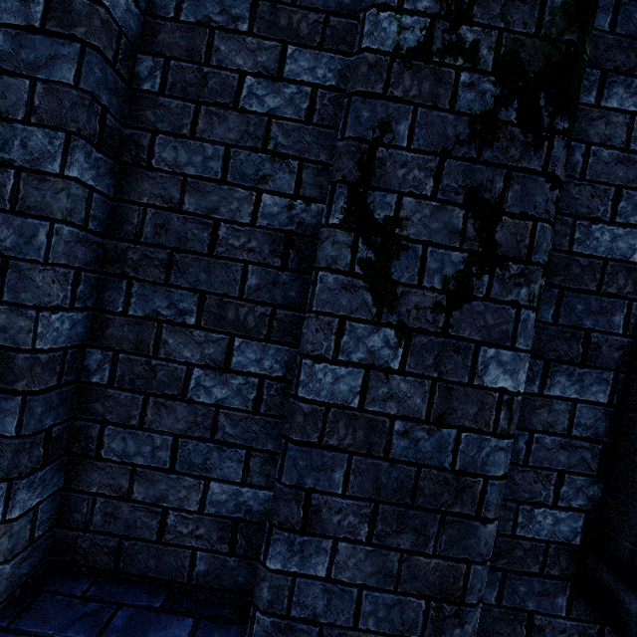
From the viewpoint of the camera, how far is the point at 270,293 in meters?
1.63

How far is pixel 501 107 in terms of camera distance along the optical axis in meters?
1.34

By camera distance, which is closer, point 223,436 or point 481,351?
point 481,351

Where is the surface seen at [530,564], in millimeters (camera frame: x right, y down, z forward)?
(1104, 1286, 1663)

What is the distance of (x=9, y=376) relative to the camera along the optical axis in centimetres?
133

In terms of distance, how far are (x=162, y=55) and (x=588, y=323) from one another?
2565 millimetres

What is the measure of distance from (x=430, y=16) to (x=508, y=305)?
1249 millimetres

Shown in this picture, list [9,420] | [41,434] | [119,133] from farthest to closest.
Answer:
[119,133] > [41,434] > [9,420]

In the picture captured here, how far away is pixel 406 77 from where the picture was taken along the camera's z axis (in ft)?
4.36

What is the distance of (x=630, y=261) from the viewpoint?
1.64 m

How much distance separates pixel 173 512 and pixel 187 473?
8.4 inches

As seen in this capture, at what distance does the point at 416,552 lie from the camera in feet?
4.48

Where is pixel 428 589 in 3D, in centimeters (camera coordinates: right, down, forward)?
(47, 117, 137)

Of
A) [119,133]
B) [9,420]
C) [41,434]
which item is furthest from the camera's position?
[119,133]

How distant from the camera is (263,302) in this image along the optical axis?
1.63 meters

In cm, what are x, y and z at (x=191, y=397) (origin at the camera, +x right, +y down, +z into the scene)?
(-65, 41, 163)

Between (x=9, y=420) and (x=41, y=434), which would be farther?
(x=41, y=434)

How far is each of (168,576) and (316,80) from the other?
2.65 meters

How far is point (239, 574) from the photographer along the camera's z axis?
1.65m

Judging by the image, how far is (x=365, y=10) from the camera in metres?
1.35

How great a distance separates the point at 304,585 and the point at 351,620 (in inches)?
10.1

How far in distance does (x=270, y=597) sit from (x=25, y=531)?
3.77ft

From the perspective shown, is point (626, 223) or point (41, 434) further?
point (626, 223)
